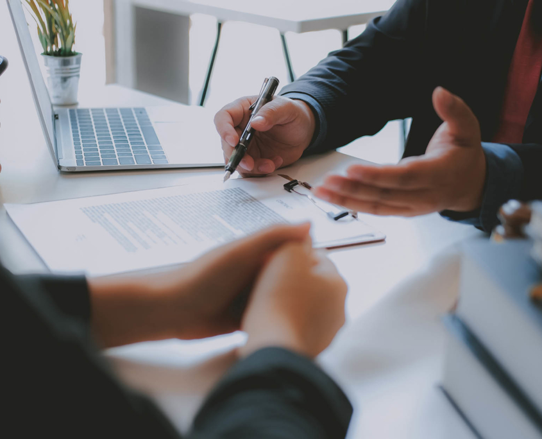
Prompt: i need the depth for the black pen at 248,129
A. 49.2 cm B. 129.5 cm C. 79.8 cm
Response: C

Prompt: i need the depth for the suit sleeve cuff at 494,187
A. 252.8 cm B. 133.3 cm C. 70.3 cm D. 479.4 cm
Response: C

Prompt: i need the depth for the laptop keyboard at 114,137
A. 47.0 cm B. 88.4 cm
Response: B

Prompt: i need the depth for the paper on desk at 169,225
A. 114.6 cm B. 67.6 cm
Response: B

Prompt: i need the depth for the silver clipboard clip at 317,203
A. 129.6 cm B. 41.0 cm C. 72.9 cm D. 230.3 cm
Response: C

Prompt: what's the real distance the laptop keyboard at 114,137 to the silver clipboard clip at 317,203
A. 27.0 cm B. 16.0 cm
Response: A

